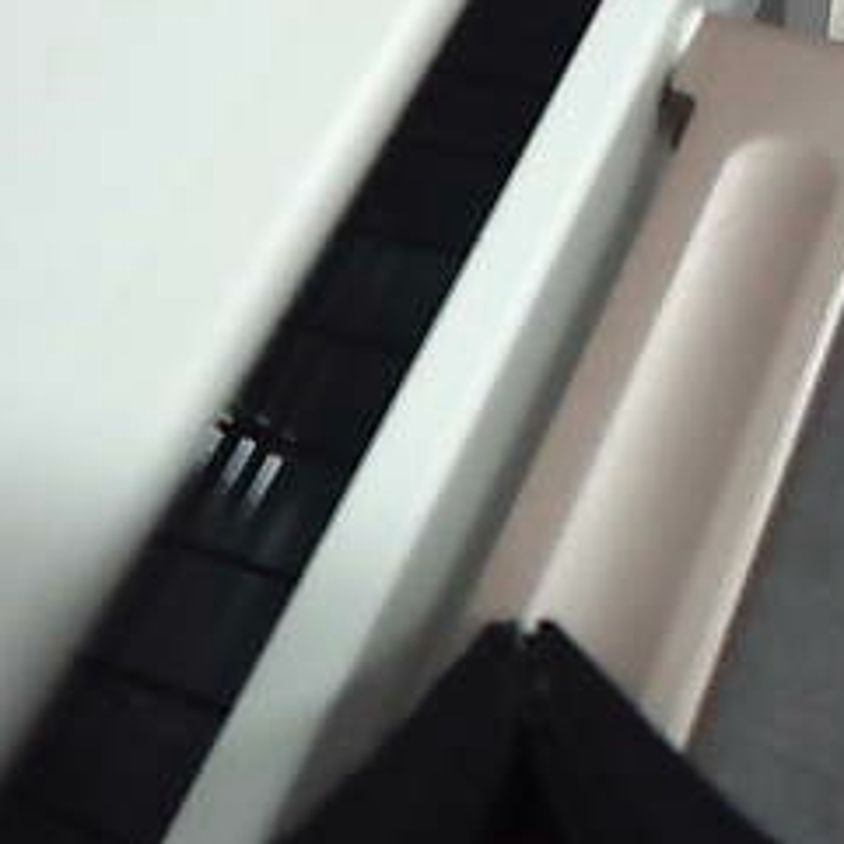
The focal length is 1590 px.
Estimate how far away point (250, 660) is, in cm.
17.0
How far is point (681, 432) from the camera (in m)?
0.141
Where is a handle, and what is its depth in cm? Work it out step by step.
Pixel: (646, 502)
Endpoints: (597, 326), (808, 403)
Apparent size = sqrt((808 - 597)^2 + (403 - 326)^2) = 225 px
Actual size ≈ 2.0 cm
Distance from the camera = focal length * actual size / apparent size = 1590 * 2.0 / 225 = 14.1 cm
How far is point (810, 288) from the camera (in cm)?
14.7
